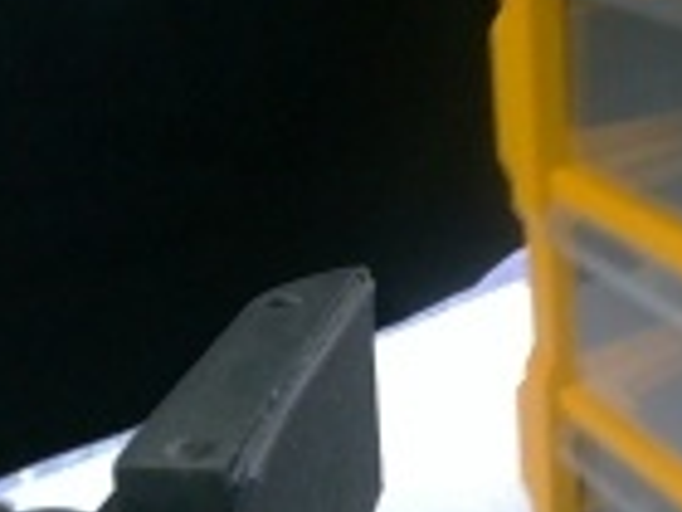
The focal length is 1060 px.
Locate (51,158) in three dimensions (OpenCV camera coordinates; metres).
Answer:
(-0.307, -0.106, 1.275)

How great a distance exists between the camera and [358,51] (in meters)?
1.377

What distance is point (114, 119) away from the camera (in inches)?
50.59

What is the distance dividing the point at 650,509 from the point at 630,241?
10.6 centimetres

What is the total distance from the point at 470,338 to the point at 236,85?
729 mm

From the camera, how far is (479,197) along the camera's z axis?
1542mm

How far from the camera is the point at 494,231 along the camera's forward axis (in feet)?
5.173

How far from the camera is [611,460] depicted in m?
0.398

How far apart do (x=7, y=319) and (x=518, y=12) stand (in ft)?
3.501

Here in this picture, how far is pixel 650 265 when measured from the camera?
33.8 centimetres

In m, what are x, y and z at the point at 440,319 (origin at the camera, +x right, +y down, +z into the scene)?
(0.067, 0.041, 0.698)

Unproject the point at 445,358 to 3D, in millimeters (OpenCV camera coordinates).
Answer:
(65, 63, 655)

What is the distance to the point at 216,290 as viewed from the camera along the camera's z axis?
1412mm

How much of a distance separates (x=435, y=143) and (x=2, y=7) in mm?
553

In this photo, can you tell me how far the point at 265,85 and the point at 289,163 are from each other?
106 millimetres

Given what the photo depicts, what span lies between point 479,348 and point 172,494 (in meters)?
0.595

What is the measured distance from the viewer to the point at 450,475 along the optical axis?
0.560m

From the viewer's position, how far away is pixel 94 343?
54.04 inches
